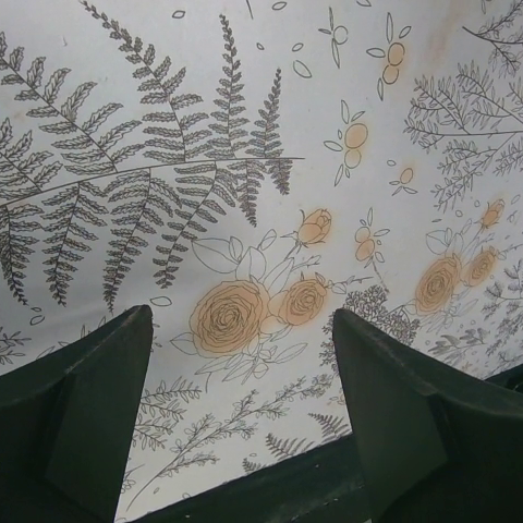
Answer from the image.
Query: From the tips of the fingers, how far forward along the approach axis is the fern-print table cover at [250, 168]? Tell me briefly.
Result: That'd be 0.055 m.
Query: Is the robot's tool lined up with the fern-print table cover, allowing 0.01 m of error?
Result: no
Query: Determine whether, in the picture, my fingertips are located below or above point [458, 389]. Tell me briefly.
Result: The fingertips appear above point [458, 389] in the picture.
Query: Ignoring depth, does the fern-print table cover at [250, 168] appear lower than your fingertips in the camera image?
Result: No.
